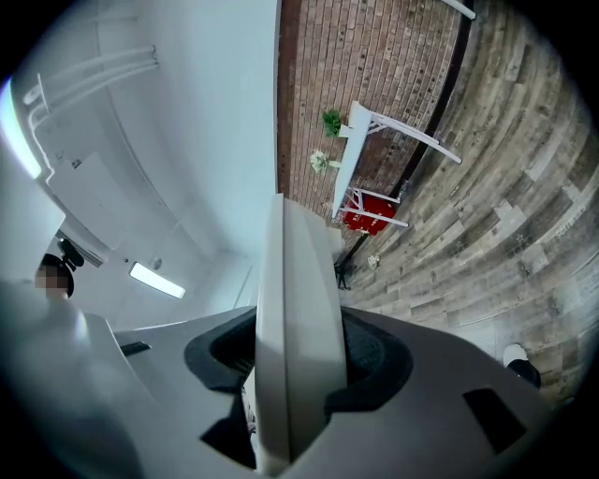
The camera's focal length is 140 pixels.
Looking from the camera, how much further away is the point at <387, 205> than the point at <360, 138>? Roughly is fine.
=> 0.9 m
